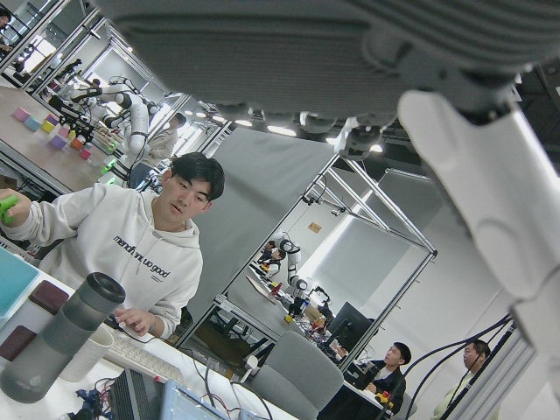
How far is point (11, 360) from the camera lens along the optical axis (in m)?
0.693

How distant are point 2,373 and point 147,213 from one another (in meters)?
0.818

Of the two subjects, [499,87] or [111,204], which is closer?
[499,87]

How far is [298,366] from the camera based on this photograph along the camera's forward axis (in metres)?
2.352

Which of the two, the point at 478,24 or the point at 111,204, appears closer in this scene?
the point at 478,24

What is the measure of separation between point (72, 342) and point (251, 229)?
192.7 centimetres

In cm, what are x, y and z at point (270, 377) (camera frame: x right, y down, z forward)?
(-6.0, 95.6, 228.3)

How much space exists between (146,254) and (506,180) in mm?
1457

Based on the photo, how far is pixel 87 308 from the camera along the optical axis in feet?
2.223

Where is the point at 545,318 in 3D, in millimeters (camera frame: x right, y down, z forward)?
(48, 20, 73)

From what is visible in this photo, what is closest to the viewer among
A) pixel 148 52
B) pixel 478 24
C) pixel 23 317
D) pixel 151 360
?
pixel 478 24

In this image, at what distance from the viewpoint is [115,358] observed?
967 millimetres

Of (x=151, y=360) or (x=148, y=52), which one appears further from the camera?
(x=151, y=360)

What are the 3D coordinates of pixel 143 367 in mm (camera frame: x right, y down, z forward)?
(-344, 398, 1006)

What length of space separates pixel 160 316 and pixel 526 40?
5.076 ft

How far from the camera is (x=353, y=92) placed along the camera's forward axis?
0.284 feet

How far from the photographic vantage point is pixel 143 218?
1436 millimetres

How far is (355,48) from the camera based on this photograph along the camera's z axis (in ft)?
0.247

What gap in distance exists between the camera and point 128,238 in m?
1.395

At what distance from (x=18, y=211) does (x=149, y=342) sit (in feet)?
1.732

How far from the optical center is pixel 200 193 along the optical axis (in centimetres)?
142.4

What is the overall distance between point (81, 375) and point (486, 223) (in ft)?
3.032

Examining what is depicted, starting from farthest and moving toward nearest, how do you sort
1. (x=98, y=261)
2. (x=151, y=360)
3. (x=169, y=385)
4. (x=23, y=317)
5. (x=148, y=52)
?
(x=98, y=261)
(x=151, y=360)
(x=169, y=385)
(x=23, y=317)
(x=148, y=52)
